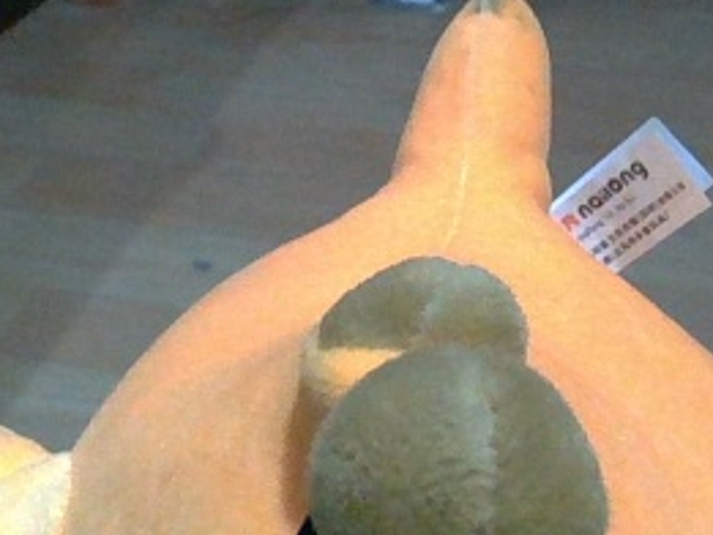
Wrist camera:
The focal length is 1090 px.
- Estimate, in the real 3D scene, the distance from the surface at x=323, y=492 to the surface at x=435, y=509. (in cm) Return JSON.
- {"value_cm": 0.9}
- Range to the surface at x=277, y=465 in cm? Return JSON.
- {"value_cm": 10.6}
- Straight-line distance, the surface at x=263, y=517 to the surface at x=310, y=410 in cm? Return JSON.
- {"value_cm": 1.1}
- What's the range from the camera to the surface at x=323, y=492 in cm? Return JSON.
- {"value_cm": 7.4}
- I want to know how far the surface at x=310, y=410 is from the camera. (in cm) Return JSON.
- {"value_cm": 10.2}
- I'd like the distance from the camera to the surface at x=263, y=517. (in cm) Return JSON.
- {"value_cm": 10.2}
